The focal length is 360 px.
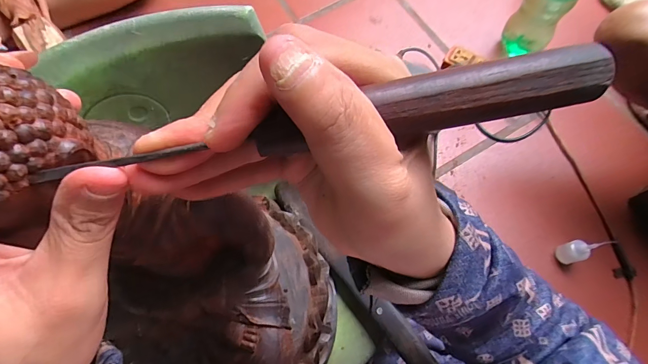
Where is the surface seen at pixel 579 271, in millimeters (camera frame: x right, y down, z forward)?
(478, 167, 679)

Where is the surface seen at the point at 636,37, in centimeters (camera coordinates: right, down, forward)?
(38.7, -18.0, 45.1)

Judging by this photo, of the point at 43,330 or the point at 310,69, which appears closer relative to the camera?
the point at 310,69

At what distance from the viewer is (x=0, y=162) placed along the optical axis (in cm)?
10.8

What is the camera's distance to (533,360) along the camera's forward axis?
0.797 feet

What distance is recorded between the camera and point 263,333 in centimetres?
25.9

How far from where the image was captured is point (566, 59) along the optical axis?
0.12 m

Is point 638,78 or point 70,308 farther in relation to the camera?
point 638,78

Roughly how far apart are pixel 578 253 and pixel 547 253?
2.25 inches

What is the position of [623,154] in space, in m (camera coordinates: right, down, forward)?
(0.577, -0.053, 0.700)

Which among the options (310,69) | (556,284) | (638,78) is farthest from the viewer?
(556,284)

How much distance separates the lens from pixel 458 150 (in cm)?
75.1

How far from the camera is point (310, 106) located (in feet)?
0.32

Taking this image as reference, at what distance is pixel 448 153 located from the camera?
29.63 inches

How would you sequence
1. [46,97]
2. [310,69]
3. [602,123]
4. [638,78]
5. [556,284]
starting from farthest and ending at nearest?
[602,123] > [556,284] > [638,78] > [46,97] > [310,69]

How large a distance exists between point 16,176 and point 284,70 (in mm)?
91

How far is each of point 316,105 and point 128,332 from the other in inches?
10.76

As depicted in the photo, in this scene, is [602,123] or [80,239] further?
[602,123]

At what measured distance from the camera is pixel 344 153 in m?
0.10

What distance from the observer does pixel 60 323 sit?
0.12m

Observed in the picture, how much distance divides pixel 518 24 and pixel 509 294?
72.2 centimetres

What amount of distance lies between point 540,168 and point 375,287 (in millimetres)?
686

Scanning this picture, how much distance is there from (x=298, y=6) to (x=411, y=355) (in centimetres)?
82.5
